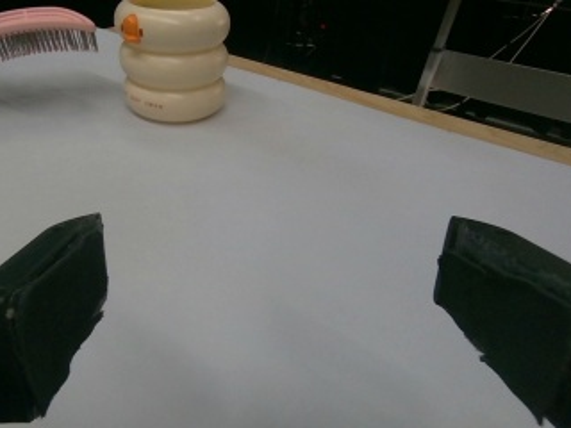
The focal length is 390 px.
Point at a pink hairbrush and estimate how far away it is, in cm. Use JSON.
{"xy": [22, 32], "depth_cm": 34.8}
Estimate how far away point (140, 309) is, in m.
0.20
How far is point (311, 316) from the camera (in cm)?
20.4
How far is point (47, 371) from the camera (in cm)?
6.6
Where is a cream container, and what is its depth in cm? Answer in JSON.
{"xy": [175, 61], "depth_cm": 33.1}
